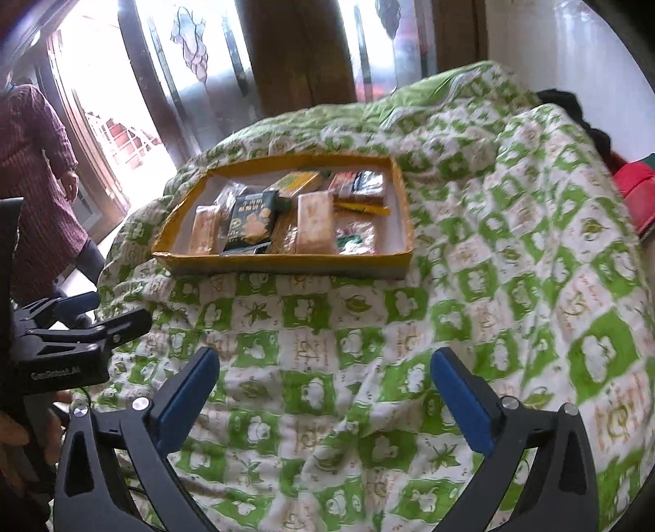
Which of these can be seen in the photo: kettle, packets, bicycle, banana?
packets

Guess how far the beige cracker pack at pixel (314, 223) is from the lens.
249 mm.

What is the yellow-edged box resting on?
a green and white patterned cover

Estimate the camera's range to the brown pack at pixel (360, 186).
285 mm.

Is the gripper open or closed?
open

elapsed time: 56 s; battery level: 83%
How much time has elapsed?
56 s

